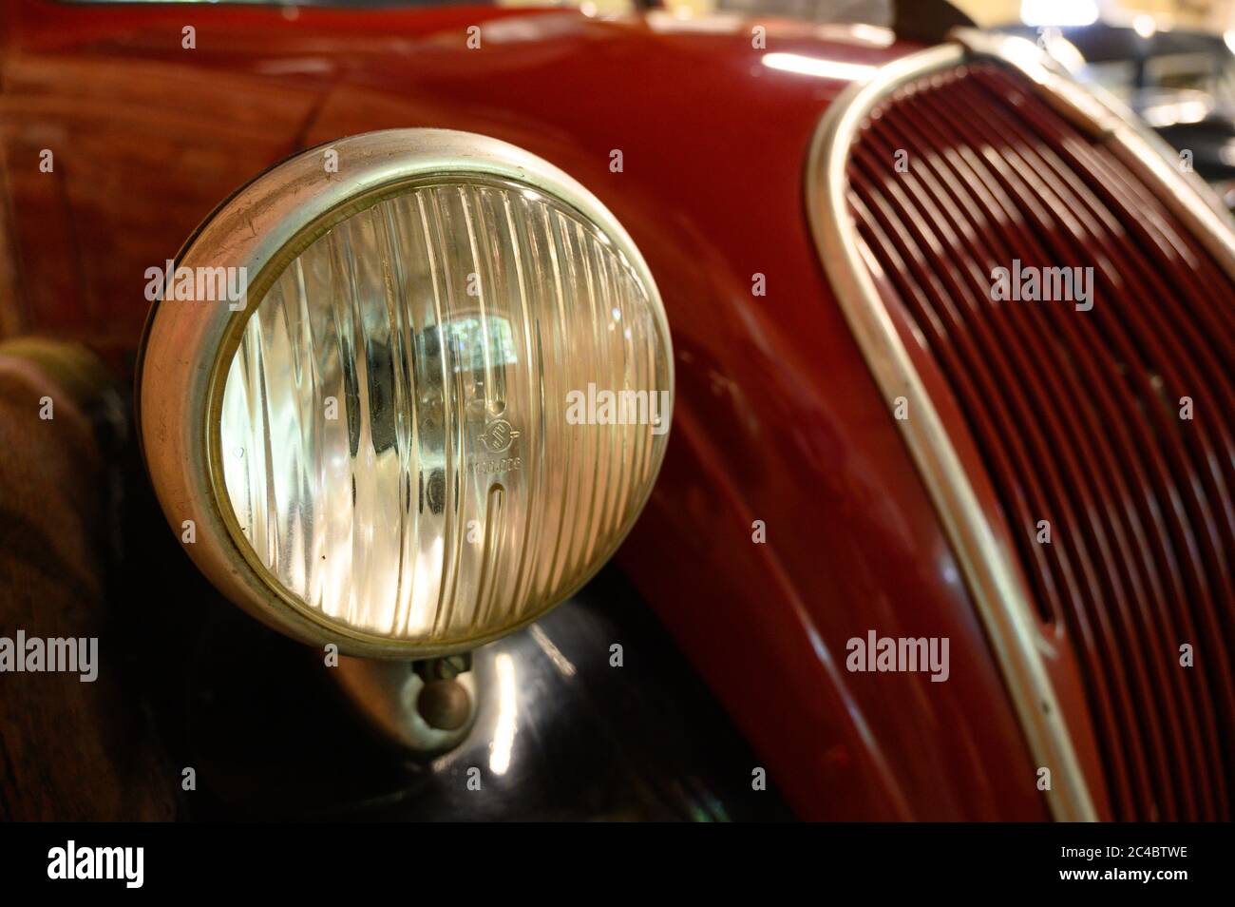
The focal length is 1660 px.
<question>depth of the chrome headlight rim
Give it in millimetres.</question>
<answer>616 mm</answer>
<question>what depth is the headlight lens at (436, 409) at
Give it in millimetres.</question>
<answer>644 mm</answer>
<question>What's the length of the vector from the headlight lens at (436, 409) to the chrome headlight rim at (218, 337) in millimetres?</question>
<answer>87 mm</answer>
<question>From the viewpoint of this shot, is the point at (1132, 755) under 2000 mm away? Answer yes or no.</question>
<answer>yes</answer>
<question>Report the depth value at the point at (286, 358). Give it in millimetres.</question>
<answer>631 mm</answer>
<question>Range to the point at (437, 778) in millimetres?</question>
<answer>747 mm</answer>
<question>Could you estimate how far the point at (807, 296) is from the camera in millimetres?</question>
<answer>807 mm</answer>
